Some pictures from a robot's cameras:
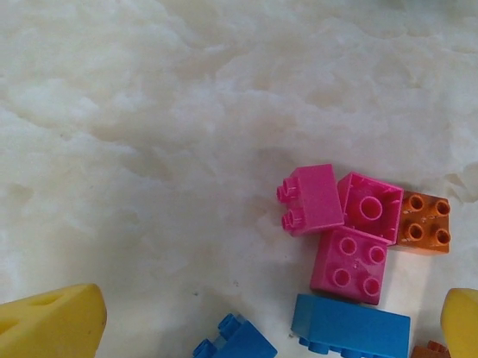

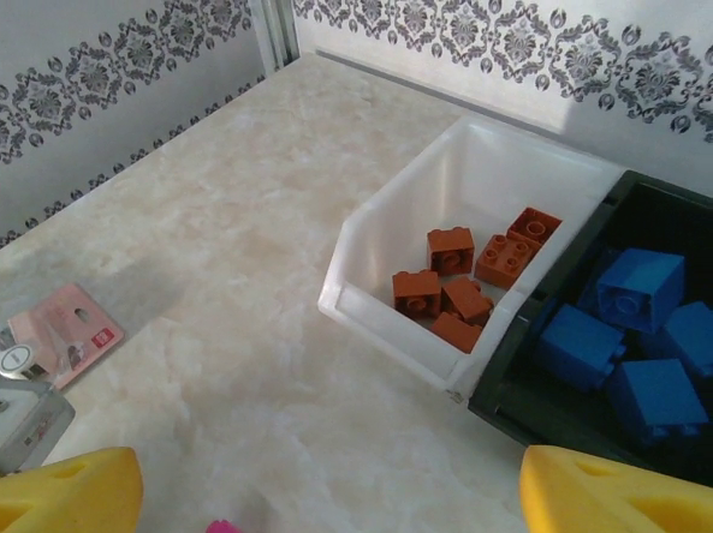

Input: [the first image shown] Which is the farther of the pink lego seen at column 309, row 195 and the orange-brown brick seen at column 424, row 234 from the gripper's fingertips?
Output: The orange-brown brick
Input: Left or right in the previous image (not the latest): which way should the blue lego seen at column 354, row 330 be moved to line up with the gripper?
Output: Left
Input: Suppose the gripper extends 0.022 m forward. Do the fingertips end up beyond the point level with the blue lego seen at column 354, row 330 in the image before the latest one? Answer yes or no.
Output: No
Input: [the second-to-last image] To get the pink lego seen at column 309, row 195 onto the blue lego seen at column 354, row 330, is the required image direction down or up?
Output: Down
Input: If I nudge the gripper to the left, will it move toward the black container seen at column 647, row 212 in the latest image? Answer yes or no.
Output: No
